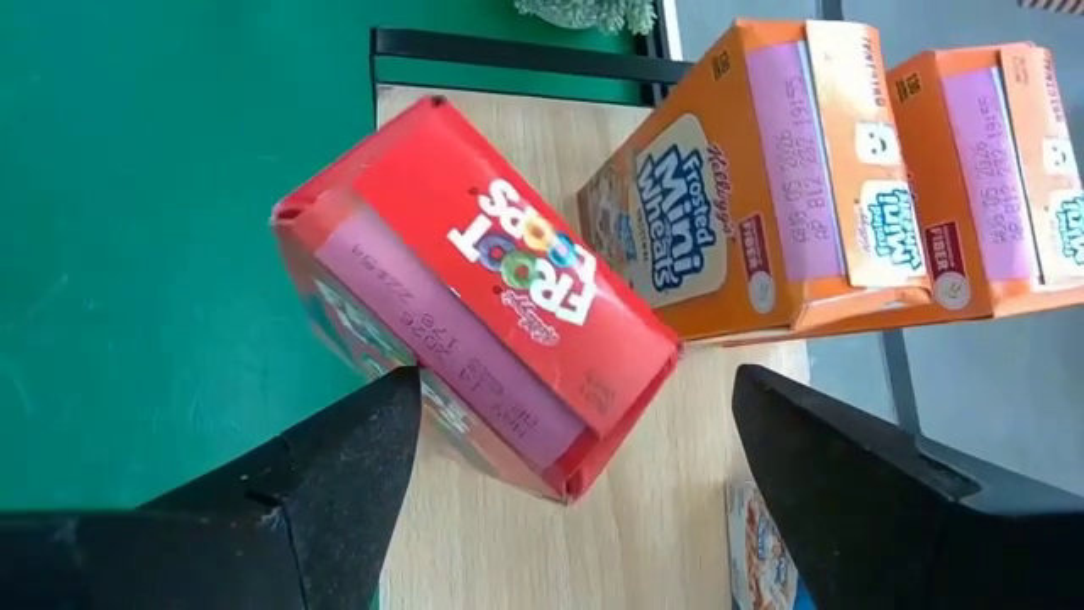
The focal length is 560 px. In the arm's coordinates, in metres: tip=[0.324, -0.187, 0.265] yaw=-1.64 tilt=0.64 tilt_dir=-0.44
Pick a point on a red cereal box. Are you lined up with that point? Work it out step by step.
Red cereal box: pixel (475, 339)
Where the gripper would land, going straight down: (593, 401)
Error right in the image ≈ -0.024 m
Error up in the image ≈ 0.010 m
Image right, in the arm's axes = (cos(yaw), sin(yaw)) = (cos(-1.64), sin(-1.64)) = (-0.069, -0.998)
Image up, in the arm's axes = (-sin(yaw), cos(yaw)) = (0.998, -0.069)
Move = error right × image right + error up × image up = -0.024 × (-0.069, -0.998) + 0.010 × (0.998, -0.069) = (0.012, 0.023) m
Goal = tip + move = (0.324, -0.187) + (0.012, 0.023) = (0.336, -0.164) m
Length of the move = √(0.012² + 0.023²) = 0.026 m
Lined up (within 0.02 m)? 0.026 ≥ 0.02, so no
